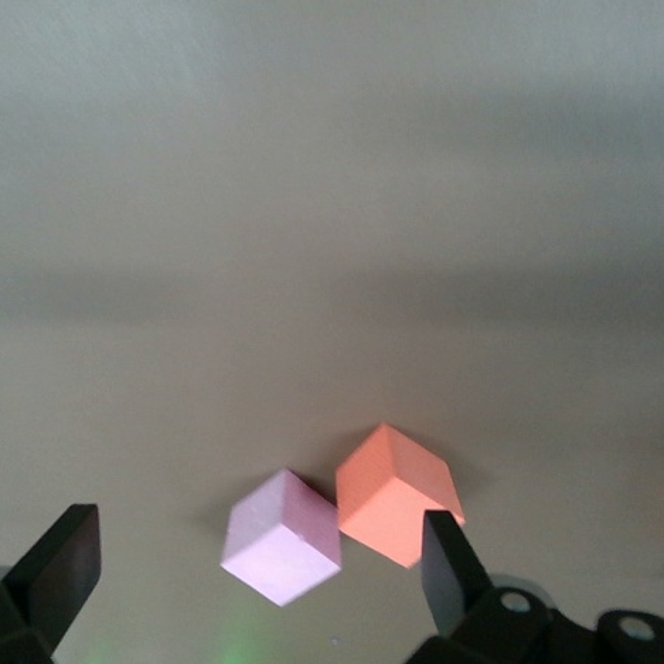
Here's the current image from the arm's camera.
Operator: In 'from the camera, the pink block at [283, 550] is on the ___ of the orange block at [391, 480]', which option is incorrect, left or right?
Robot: Right
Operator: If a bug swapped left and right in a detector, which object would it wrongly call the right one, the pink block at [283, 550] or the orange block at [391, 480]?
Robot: The pink block
